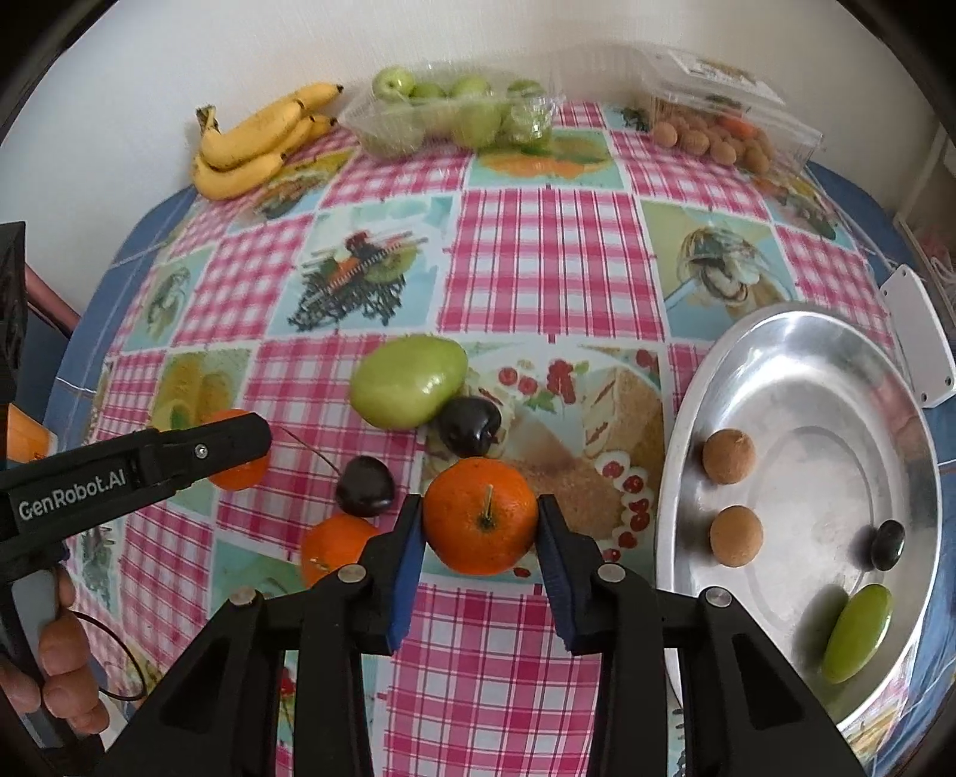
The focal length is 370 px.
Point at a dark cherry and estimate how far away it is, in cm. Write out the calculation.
Position in the image: (469, 422)
Edge pixels: (453, 453), (480, 397)
Size in the image = √((480 − 453)² + (453 − 397)²) = 62 px
Physical size ≈ 2.7 cm
Depth = focal length × physical size ÷ size in the image = 370 × 2.7 ÷ 62 = 16.1 cm
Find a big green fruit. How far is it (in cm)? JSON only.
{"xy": [476, 128], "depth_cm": 23.1}
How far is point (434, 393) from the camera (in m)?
0.154
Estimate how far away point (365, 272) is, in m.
0.221
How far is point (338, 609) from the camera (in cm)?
6.6
